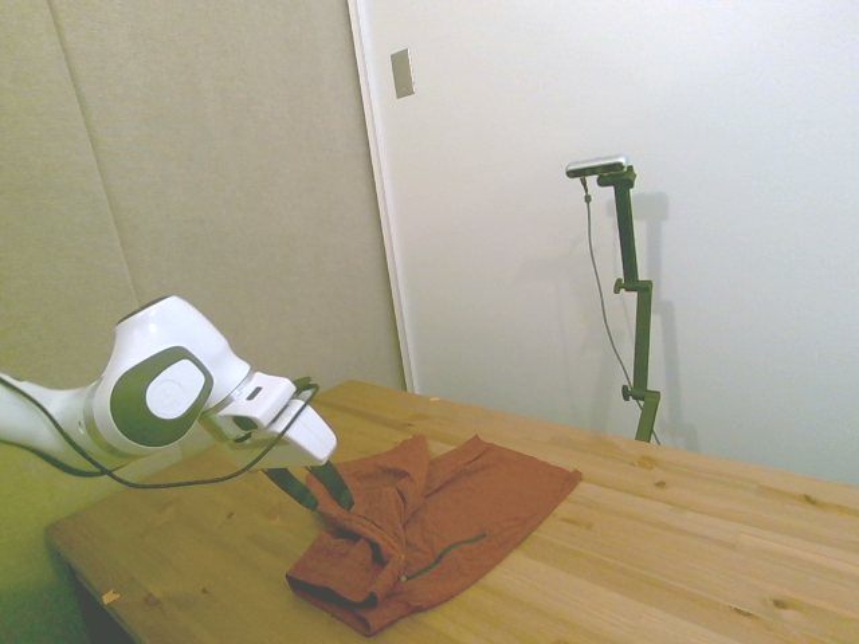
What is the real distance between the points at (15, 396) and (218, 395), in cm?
18.3
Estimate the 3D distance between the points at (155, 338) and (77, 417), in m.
0.102
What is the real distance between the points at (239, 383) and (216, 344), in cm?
5.1
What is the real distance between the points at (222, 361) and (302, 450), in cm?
13.4
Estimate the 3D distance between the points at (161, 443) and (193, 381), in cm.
6.5
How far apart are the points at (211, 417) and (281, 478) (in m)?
0.150
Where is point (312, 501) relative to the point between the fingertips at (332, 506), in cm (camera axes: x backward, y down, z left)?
-1.8, -0.1, 3.1
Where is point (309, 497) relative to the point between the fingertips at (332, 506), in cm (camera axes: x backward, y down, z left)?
-1.6, -0.7, 3.4
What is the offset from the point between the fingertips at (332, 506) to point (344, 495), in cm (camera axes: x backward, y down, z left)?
3.8, -2.7, -2.2
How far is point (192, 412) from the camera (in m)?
0.525
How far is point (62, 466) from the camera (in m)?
0.549
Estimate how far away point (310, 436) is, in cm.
58.8
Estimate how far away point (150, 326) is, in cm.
54.6
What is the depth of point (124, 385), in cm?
49.1
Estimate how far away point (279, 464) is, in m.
0.650
